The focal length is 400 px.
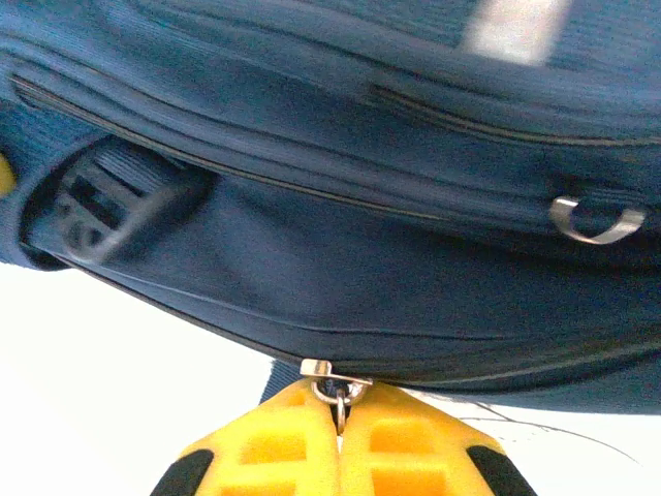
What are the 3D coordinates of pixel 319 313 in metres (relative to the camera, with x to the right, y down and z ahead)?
(-0.003, 0.015, 0.089)

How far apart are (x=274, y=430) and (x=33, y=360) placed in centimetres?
14.5

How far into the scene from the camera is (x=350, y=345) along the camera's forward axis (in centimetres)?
8.7

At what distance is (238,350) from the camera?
152 mm

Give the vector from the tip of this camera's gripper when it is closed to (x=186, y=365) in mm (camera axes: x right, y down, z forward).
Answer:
(-57, 9, 60)

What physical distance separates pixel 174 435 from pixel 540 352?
13.1 cm

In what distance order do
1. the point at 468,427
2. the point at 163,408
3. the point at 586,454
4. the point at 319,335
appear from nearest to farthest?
the point at 468,427 → the point at 319,335 → the point at 586,454 → the point at 163,408

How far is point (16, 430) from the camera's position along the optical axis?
15.8 cm

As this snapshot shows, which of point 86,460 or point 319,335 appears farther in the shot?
point 86,460

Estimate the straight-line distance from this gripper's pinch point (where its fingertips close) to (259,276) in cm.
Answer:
3.4

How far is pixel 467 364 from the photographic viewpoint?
0.285 ft

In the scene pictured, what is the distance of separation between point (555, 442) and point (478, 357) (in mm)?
75

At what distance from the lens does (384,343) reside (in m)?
0.087

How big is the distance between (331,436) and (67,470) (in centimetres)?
14.3

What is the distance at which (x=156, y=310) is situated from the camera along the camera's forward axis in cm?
15.8

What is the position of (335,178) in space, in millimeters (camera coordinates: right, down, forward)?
(0, -15, 85)

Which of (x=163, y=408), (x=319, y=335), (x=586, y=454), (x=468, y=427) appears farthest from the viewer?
(x=163, y=408)

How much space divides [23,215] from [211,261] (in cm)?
6.0

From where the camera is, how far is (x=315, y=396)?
0.081 meters

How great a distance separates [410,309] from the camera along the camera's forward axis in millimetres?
88

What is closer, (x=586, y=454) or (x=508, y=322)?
(x=508, y=322)

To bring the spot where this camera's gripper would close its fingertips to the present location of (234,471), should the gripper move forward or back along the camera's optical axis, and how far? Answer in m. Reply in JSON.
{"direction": "back", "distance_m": 0.036}

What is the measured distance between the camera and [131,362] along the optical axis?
0.512 ft

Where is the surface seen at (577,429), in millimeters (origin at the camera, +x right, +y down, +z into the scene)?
(81, 60, 132)

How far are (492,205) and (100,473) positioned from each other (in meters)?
0.167

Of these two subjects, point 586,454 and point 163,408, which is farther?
point 163,408

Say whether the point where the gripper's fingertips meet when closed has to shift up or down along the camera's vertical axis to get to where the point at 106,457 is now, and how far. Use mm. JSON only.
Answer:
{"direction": "down", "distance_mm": 44}
